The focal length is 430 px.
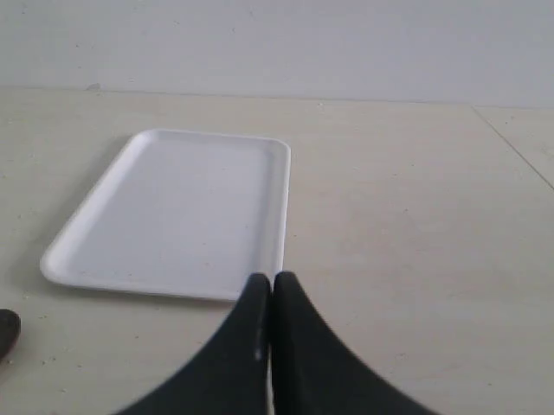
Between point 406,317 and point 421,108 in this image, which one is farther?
point 421,108

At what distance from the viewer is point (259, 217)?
0.422 m

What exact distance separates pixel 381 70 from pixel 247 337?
24.78 inches

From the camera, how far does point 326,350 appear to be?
0.079m

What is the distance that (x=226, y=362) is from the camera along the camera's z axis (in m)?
0.074

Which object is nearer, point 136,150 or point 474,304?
point 474,304

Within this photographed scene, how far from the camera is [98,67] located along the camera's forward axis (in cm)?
63.4

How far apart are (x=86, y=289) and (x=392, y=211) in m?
0.297

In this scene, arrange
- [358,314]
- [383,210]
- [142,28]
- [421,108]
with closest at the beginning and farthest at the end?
[358,314], [383,210], [142,28], [421,108]

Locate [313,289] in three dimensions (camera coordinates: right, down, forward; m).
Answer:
(0.032, 0.082, 0.351)

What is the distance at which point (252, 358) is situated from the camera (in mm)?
76

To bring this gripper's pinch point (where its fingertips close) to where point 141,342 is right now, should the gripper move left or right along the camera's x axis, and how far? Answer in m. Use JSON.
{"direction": "left", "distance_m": 0.093}

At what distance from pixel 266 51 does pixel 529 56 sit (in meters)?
0.395

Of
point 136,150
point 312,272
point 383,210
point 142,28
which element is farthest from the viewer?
point 142,28

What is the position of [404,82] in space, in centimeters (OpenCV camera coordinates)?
(20.1, -16.6, 66.6)

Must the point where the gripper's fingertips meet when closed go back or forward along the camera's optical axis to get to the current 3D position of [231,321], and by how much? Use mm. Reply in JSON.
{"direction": "back", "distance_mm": 31}

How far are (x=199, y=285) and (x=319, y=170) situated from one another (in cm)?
21.7

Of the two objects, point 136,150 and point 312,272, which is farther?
point 136,150

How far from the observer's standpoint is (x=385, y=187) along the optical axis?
1.583 ft

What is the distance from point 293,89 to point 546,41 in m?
0.377

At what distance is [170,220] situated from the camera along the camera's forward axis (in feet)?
1.345

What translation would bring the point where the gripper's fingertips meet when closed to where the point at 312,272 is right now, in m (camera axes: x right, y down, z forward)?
(0.032, 0.040, 0.246)

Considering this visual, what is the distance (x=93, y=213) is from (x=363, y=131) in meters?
0.362

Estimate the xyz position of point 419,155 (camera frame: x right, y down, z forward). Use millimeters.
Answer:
(184, -44, 547)

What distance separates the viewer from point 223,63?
0.637 meters

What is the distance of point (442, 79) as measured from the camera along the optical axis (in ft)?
2.185

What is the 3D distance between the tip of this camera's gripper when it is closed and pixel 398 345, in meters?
0.228
